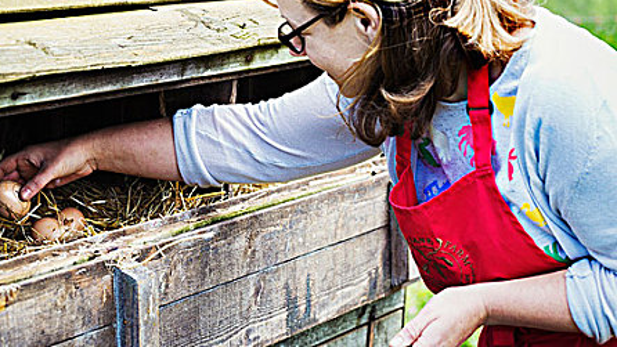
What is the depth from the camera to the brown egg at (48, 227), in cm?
219.1
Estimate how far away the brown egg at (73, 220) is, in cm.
227.3
